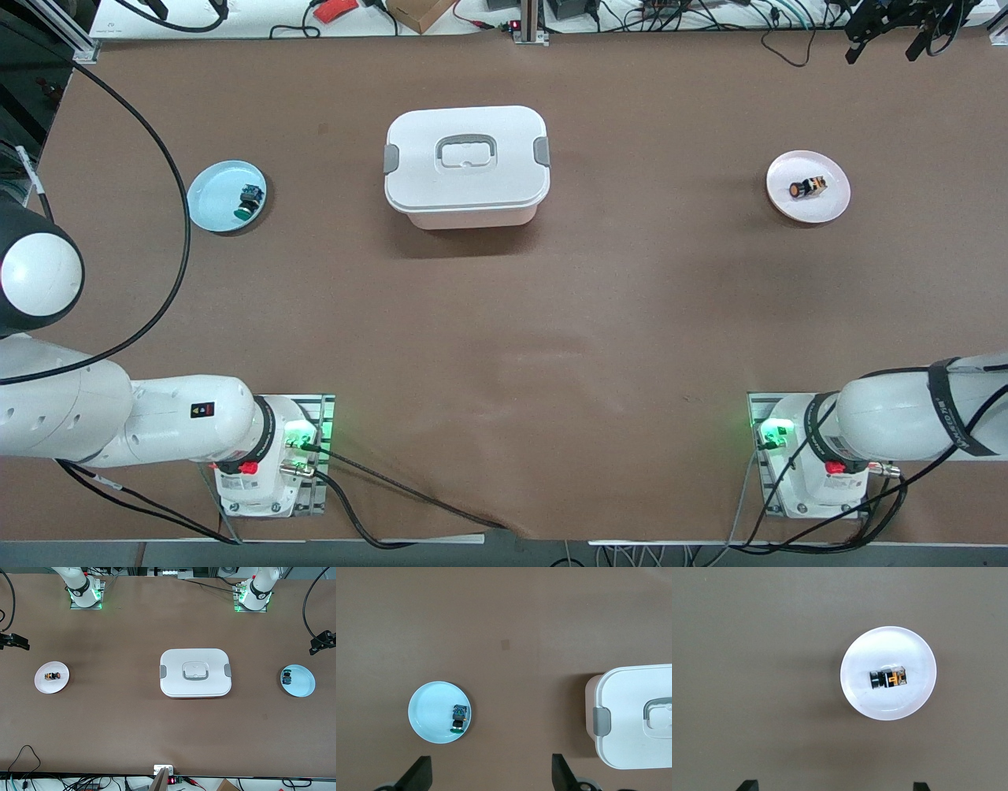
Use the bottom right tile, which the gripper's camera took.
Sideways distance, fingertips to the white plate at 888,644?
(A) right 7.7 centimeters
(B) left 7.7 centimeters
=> A
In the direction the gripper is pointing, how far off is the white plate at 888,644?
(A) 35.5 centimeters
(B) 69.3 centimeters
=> A
